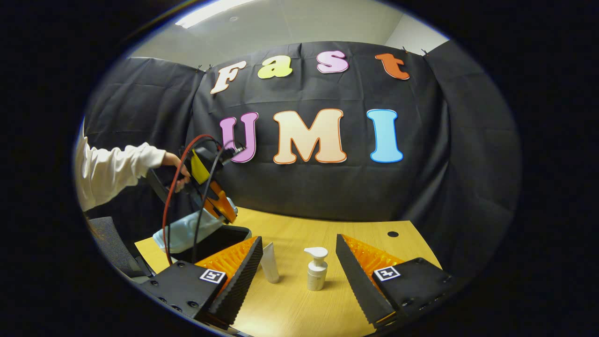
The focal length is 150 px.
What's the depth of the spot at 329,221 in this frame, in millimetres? Looks like 752mm.
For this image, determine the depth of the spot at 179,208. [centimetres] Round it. Depth: 86cm.
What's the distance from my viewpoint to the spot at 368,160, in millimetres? I'd estimate 670mm.
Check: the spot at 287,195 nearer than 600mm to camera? No.
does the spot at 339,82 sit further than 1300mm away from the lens No.
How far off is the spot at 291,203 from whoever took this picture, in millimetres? 812mm.
